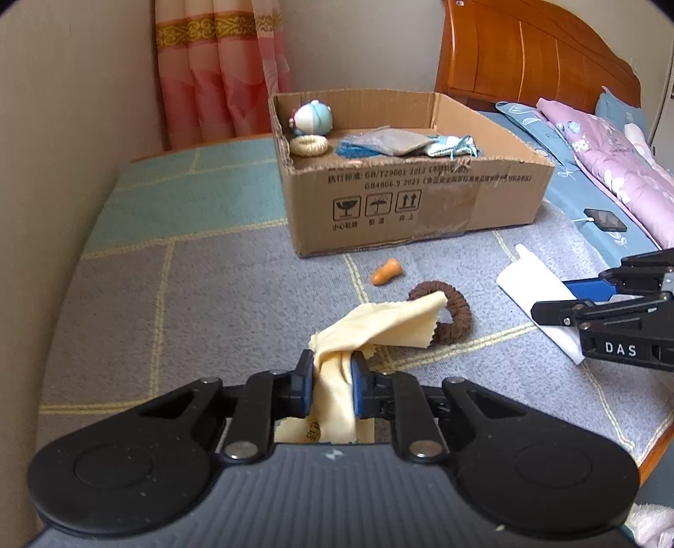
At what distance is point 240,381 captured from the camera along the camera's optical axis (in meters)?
0.175

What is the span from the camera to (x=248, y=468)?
5.4 cm

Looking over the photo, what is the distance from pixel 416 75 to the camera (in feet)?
3.412

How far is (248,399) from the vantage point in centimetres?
8.1

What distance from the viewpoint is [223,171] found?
34.0 cm

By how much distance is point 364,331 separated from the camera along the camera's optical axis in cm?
14.5

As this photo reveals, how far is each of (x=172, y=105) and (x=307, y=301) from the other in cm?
65.0

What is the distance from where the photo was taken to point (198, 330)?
19.7cm

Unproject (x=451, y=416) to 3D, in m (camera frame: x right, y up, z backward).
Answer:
(0.034, -0.039, -0.081)

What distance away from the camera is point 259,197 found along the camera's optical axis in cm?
30.4

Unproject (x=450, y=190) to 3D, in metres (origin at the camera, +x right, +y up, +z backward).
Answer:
(0.092, 0.073, -0.228)

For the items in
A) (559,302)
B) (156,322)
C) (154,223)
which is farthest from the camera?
(154,223)

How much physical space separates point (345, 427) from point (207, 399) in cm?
6.2

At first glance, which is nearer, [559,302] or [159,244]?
[559,302]

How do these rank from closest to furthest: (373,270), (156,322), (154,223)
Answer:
1. (156,322)
2. (373,270)
3. (154,223)

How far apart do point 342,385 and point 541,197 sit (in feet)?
0.908

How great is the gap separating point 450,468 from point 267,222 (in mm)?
255

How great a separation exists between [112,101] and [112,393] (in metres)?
0.429

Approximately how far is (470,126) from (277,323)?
0.348m

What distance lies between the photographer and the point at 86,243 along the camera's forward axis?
0.837 ft

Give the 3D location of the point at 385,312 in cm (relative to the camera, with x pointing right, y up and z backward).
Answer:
(2.6, -1.5, -15.3)

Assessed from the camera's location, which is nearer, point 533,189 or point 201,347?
point 201,347

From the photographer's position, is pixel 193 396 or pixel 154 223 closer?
pixel 193 396
